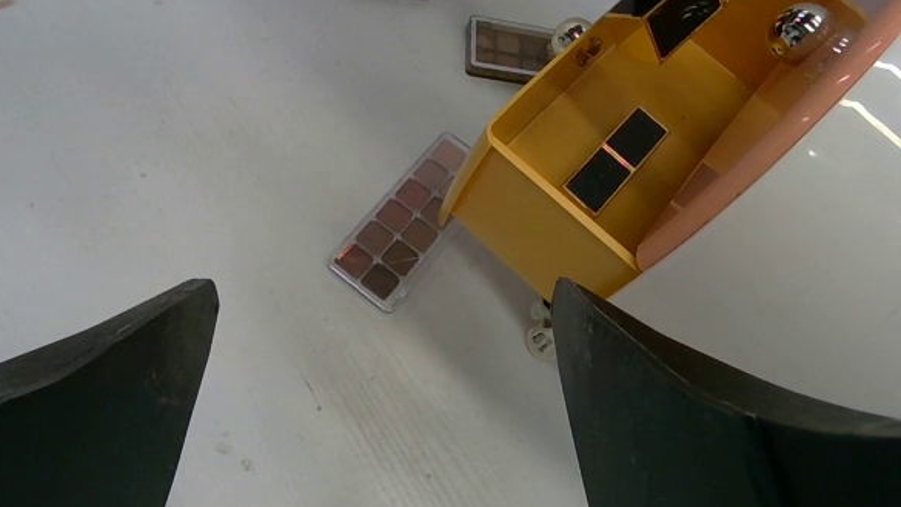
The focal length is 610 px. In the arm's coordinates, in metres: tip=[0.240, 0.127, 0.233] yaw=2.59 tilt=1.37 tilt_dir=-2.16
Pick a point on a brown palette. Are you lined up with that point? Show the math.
Brown palette: pixel (382, 258)
Spot straight below the gripper: (323, 431)
Gap right in the image: about 0.028 m
Gap up in the image: about 0.105 m
Image right, in the arm's axes = (cos(yaw), sin(yaw)) = (cos(2.59), sin(2.59)) = (-0.852, 0.524)
Image up, in the arm's axes = (-sin(yaw), cos(yaw)) = (-0.524, -0.852)
Move = gap right * image right + gap up * image up = 0.028 * (-0.852, 0.524) + 0.105 * (-0.524, -0.852) = (-0.079, -0.075) m
New position = tip + move = (0.240, 0.127) + (-0.079, -0.075) = (0.161, 0.052) m
Distance to move = sqrt((-0.079)^2 + (-0.075)^2) = 0.109 m
Lined up (within 0.02 m)? 0.109 >= 0.02, so no
